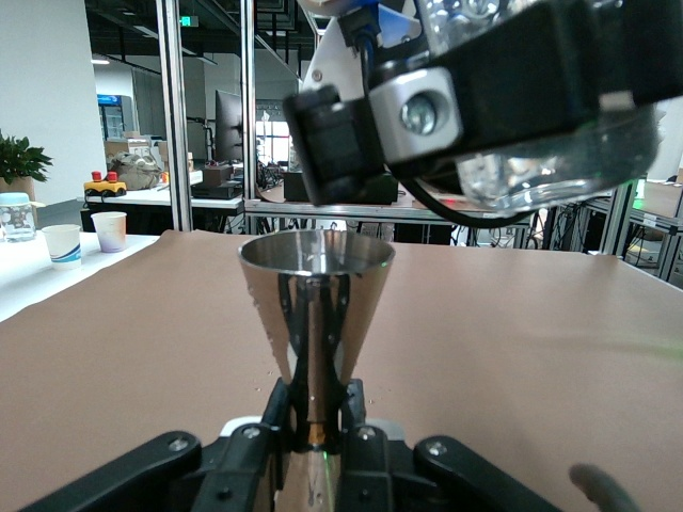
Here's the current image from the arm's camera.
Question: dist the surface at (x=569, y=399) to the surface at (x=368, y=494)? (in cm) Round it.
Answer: 47

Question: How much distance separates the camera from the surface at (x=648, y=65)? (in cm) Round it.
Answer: 12

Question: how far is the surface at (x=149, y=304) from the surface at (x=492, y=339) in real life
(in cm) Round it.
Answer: 55

